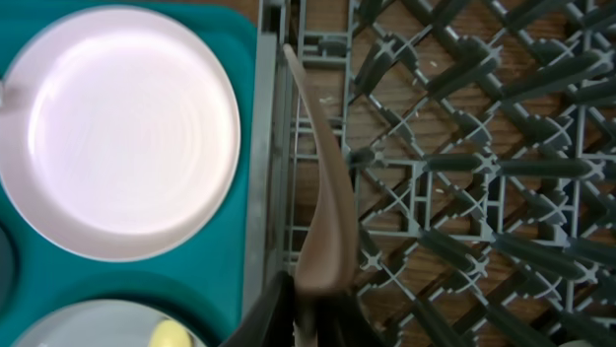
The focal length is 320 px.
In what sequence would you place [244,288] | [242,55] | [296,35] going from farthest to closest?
[242,55], [296,35], [244,288]

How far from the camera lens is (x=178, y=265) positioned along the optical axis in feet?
0.824

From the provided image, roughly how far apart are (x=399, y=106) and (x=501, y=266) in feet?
0.463

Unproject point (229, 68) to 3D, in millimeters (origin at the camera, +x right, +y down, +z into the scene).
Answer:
(-62, -82, 248)

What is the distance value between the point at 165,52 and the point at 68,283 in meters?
0.200

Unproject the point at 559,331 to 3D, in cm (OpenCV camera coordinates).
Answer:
(18.0, 11.3, 23.0)

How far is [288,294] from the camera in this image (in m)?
0.081

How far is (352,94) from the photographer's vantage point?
235 millimetres

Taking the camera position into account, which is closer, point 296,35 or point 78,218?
point 296,35

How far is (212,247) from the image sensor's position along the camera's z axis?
251 mm

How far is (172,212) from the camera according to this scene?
24.6 cm

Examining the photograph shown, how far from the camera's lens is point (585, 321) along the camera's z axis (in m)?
0.224

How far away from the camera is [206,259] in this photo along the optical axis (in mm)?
251

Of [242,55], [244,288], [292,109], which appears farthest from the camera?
[242,55]

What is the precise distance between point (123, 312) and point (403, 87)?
10.89 inches

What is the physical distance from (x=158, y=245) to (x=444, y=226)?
0.699 ft

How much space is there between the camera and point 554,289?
229mm

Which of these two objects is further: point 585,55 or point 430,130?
point 430,130

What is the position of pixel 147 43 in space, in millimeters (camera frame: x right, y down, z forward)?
(-123, -100, 242)

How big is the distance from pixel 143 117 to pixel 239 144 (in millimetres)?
83

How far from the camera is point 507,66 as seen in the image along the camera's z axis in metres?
0.236

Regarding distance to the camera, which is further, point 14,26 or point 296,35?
point 14,26

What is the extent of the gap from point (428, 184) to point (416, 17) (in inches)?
4.96
